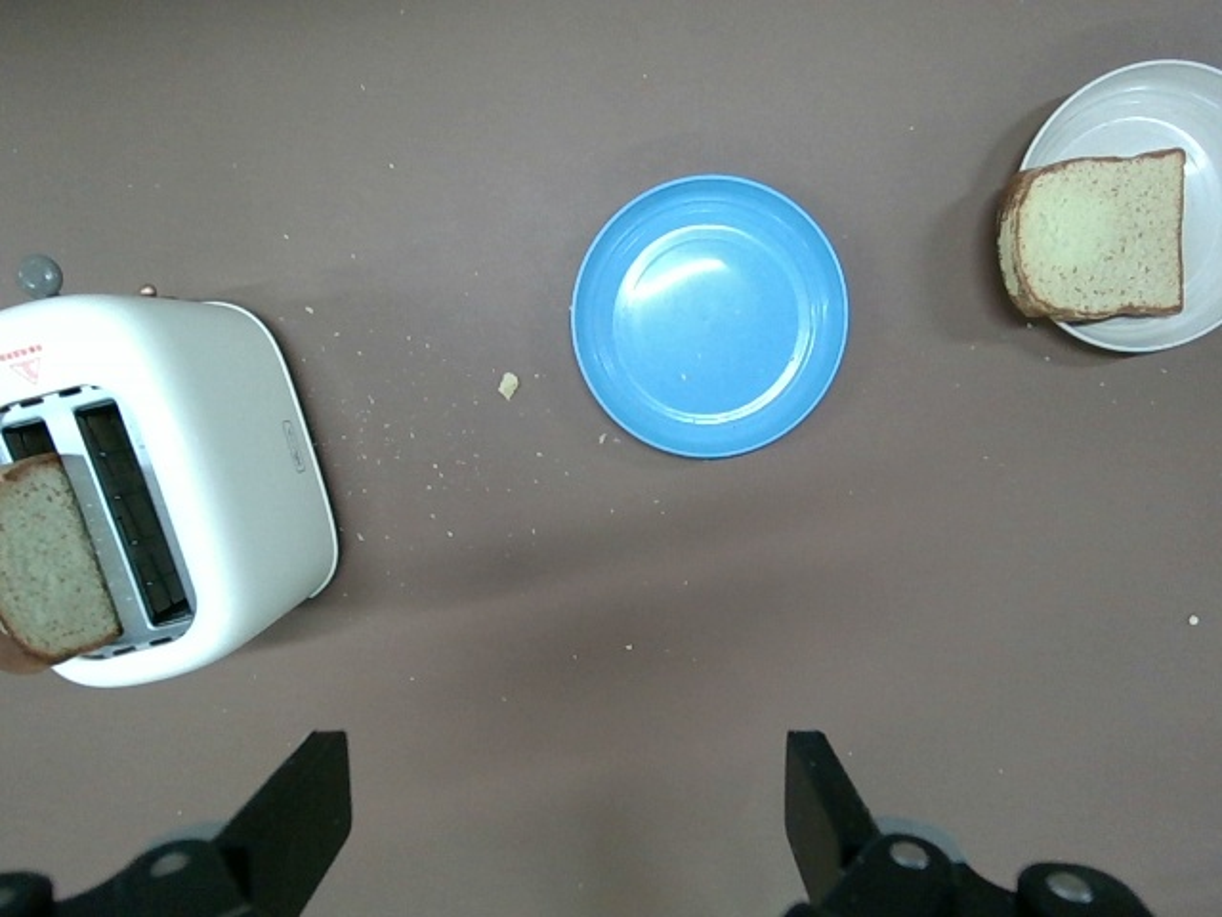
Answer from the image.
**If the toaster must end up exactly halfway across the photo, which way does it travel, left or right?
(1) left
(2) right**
2

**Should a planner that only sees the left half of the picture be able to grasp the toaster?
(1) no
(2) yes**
2

